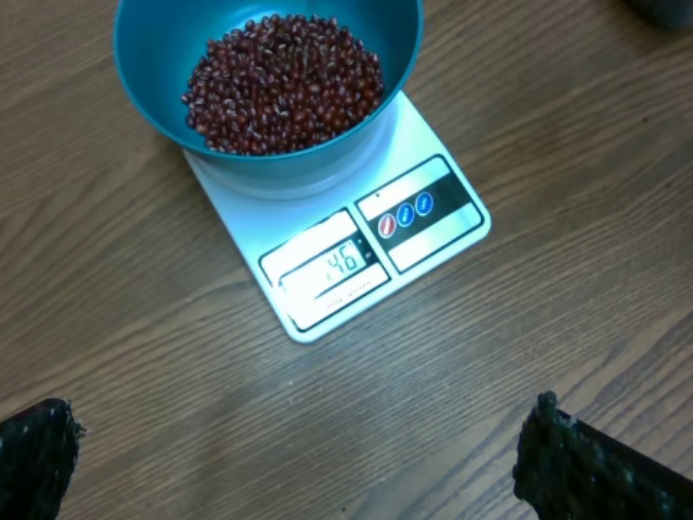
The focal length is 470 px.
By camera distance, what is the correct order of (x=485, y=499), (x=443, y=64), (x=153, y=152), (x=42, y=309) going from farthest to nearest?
(x=443, y=64) → (x=153, y=152) → (x=42, y=309) → (x=485, y=499)

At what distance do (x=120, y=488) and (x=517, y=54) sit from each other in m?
0.415

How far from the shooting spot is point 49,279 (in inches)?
12.44

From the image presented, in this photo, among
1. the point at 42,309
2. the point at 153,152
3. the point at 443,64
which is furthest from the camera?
the point at 443,64

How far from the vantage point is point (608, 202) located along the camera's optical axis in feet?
1.108

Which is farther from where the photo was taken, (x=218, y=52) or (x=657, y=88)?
(x=657, y=88)

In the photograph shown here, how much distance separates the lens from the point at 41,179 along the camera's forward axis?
33.6 cm

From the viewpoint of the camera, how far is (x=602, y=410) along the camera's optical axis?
302 mm

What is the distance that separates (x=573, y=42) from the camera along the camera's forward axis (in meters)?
0.372

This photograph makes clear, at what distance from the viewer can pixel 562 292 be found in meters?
0.320

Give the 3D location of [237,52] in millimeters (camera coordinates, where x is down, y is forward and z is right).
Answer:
(-140, 311, -74)

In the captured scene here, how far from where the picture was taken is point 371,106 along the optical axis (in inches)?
11.34

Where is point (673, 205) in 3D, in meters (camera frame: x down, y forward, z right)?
(-0.037, 0.338, 0.221)

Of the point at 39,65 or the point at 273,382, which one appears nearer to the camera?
the point at 273,382

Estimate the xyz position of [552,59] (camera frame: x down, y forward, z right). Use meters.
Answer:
(-0.151, 0.368, 0.154)

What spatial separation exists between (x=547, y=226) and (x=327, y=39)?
19.5 centimetres

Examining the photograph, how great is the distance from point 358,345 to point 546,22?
29.0 centimetres

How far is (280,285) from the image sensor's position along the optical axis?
299mm

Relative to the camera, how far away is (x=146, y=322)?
0.309m

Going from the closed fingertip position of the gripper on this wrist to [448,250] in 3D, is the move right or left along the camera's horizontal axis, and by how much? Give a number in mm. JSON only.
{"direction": "right", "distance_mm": 75}

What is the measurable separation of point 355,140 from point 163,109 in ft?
0.397

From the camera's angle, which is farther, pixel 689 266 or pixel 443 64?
pixel 443 64

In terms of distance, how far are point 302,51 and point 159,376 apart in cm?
23.4

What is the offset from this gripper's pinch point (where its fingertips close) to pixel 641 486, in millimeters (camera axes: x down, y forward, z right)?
(-3, -27, 50)

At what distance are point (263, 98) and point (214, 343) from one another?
0.529ft

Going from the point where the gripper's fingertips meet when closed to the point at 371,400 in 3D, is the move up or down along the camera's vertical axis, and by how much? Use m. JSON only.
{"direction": "down", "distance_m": 0.055}

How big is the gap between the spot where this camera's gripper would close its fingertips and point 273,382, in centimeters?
21.5
